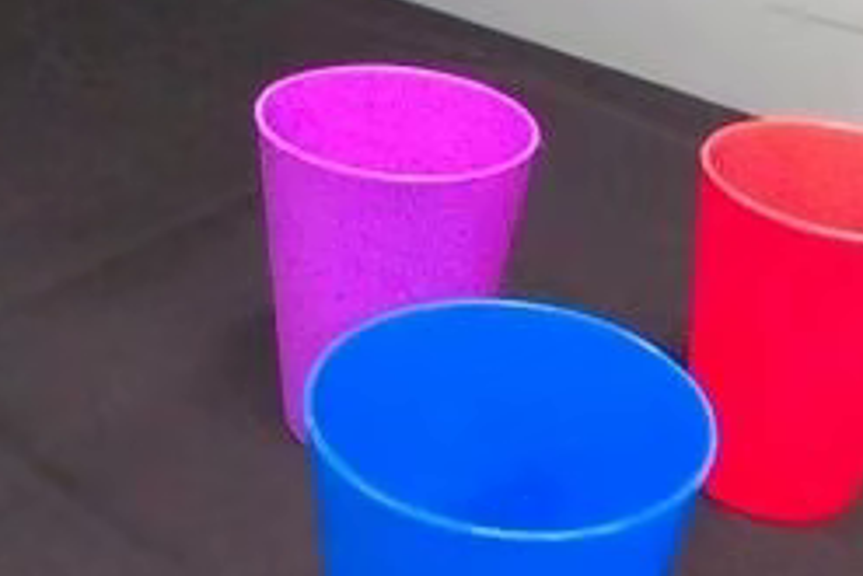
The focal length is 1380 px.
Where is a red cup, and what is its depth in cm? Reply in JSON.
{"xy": [815, 239], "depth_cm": 28.1}
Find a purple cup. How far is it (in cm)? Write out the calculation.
Pixel: (351, 225)
Endpoints: (271, 254), (511, 232)
Apparent size = sqrt((511 - 271)^2 + (254 - 232)^2) = 241 px
Physical size ≈ 5.3 cm
Depth = focal length * physical size / apparent size = 1380 * 5.3 / 241 = 30.3 cm
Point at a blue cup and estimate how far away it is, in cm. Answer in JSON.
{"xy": [508, 452], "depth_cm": 25.3}
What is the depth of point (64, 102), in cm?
49.2
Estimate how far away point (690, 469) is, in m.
0.211
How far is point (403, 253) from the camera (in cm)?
29.2
